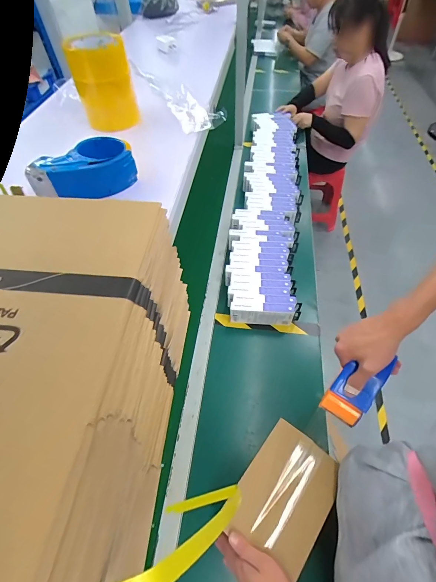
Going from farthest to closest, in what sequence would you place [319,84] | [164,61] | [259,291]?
[319,84] → [164,61] → [259,291]

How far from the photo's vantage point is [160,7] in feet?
3.82

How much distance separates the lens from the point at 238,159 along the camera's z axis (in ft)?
4.55

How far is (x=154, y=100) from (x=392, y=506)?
2.635ft

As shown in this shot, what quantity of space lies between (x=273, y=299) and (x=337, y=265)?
150.3 cm

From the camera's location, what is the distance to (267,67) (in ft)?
7.26

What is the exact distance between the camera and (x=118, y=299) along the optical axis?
159 millimetres

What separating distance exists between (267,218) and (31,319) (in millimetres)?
955

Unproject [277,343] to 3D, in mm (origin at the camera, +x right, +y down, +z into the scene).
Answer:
(166, 146, 821)

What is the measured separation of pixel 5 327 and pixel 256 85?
237.6 centimetres

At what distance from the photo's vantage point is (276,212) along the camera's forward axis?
41.24 inches

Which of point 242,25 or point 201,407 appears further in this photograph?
point 242,25

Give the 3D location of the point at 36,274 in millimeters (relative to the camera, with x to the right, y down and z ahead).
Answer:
(-106, -10, 171)

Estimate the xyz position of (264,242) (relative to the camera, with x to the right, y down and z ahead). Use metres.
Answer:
(0.153, -0.158, 0.956)

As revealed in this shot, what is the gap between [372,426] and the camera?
1435 mm

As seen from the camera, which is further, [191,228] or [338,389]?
[191,228]

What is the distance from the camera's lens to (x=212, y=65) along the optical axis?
3.757 ft

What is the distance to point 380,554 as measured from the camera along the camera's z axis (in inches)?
13.60

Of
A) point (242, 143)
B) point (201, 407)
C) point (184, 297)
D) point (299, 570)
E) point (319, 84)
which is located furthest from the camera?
point (319, 84)

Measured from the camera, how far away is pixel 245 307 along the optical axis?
80.4cm

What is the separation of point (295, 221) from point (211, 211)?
65.2 cm

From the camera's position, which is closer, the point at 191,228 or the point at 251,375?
the point at 251,375

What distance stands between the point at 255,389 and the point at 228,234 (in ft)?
1.70
